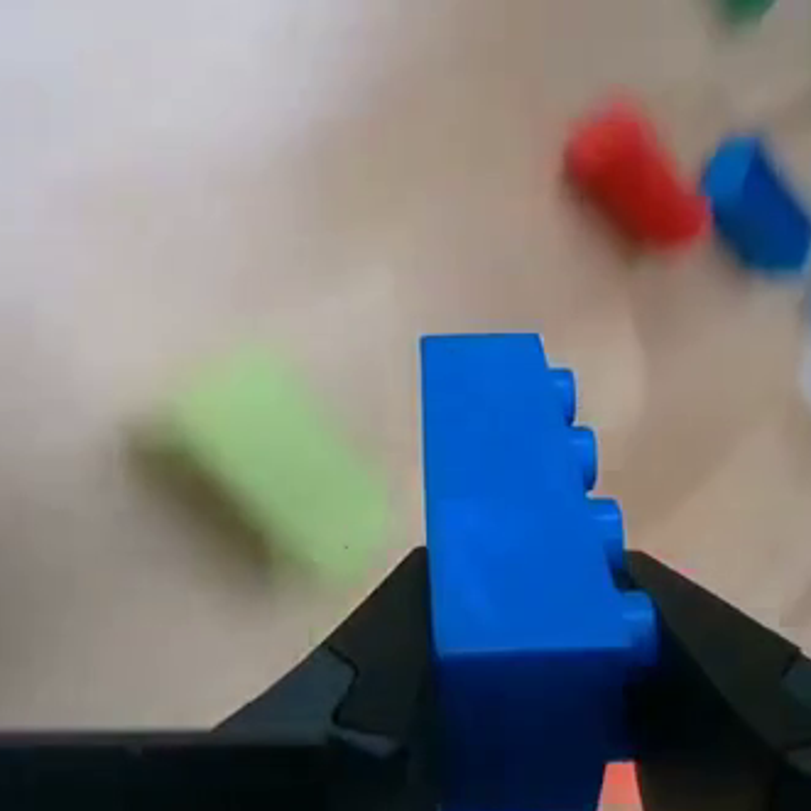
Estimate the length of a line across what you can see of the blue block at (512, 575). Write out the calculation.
Actual span ≈ 2.0 cm
Edges: (431, 580), (617, 570)
Apparent span = √((617 − 431)² + (580 − 570)²) = 186 px
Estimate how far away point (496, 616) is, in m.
0.078
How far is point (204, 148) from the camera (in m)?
0.214
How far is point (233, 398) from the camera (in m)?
0.189
